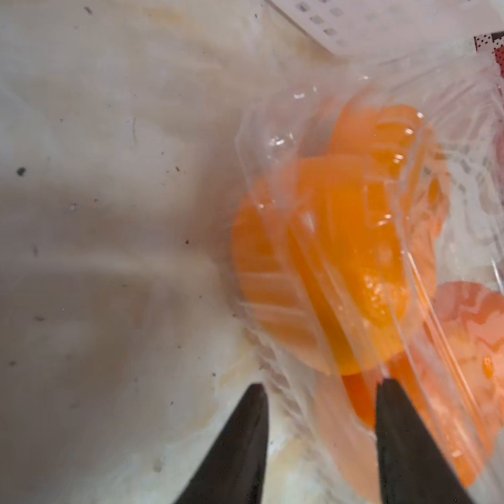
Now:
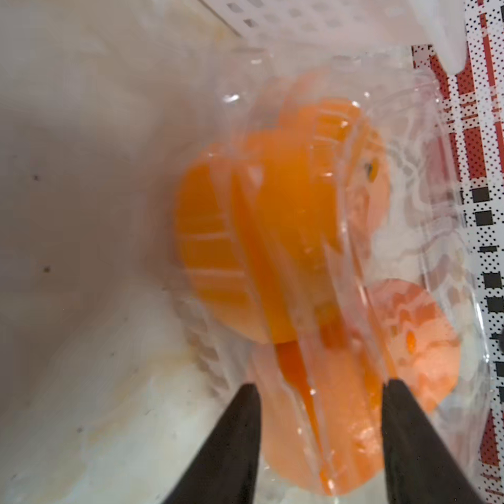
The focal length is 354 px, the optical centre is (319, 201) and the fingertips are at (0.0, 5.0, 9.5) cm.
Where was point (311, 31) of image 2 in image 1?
[385, 31]
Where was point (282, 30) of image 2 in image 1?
[358, 34]
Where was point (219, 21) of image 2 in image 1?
[302, 34]
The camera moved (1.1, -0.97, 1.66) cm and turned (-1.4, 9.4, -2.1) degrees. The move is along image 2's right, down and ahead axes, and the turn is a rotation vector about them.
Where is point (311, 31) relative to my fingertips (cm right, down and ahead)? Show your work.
Same point in image 1: (385, 31)
Lens distortion: small
Without the rotation = (385, 31) rotated by (1.4, -9.4, 2.1) degrees = (333, 25)
Shift in x = 333 - 311 = 22 px
Pixels from centre = 333 - 319 = 14 px
Depth = (focal length * move right - pixels from centre * move ahead) / shift = (354 * 1.1 - 14 * 1.66) / 22 = (389.4 - 23.24) / 22 = 366.16 / 22 = 16.6 cm
Right of the camera: about -0.4 cm
Down from the camera: about -7.5 cm
From the fingertips = (right, down, depth) - fingertips = (-0.4, -7.5, 16.6) - (0.0, 5.0, 9.5) = (-0.4, -12.5, 7.1) cm
If I closed now, would that point be between the fingertips? no
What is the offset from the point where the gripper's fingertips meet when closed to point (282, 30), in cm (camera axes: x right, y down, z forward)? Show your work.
Same point in image 1: (358, 34)
Lens distortion: small
Without the rotation = (358, 34) rotated by (1.4, -9.4, 2.1) degrees = (306, 25)
Shift in x = 306 - 282 = 24 px
Pixels from centre = 306 - 319 = -13 px
Depth = (focal length * move right - pixels from centre * move ahead) / shift = (354 * 1.1 - (-13) * 1.66) / 24 = (389.4 - (-21.58)) / 24 = 410.98 / 24 = 17.1 cm
Right of the camera: about -1.8 cm
Down from the camera: about -7.7 cm
From the fingertips = (right, down, depth) - fingertips = (-1.8, -7.7, 17.1) - (0.0, 5.0, 9.5) = (-1.8, -12.7, 7.6) cm
If I closed now, would that point be between the fingertips? no
